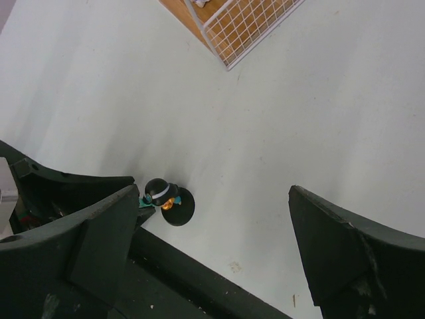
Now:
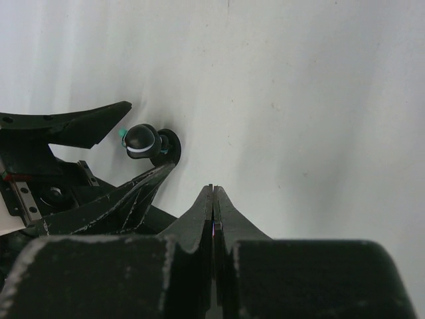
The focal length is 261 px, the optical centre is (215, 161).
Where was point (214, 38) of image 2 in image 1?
[223, 100]
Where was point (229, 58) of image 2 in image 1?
[232, 116]
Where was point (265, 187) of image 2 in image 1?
[246, 222]
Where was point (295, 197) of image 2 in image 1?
[269, 233]
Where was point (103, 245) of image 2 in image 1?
on the gripper
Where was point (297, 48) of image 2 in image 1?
[285, 121]
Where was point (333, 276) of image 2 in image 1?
on the gripper
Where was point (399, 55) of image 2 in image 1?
[352, 142]
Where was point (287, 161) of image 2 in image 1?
[267, 203]
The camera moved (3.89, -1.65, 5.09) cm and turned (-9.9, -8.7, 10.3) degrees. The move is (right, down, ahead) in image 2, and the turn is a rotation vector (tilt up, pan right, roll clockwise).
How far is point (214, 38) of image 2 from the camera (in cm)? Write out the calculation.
In image 1: (223, 100)
Lens distortion: small
Without the rotation = (223, 100) rotated by (9.9, 8.7, -10.3) degrees = (248, 45)
Disparity in x = 248 - 214 = 34 px
Pixels from centre = 248 - 215 = 33 px
Depth = (focal length * move right - pixels from centre * move ahead) / disparity = (261 * 3.89 - 33 * 5.09) / 34 = (1015.29 - 167.97) / 34 = 847.32 / 34 = 24.9 cm
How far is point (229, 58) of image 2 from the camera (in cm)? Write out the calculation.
In image 1: (232, 116)
Lens distortion: small
Without the rotation = (232, 116) rotated by (9.9, 8.7, -10.3) degrees = (261, 60)
Disparity in x = 261 - 229 = 32 px
Pixels from centre = 261 - 215 = 46 px
Depth = (focal length * move right - pixels from centre * move ahead) / disparity = (261 * 3.89 - 46 * 5.09) / 32 = (1015.29 - 234.14) / 32 = 781.15 / 32 = 24.4 cm
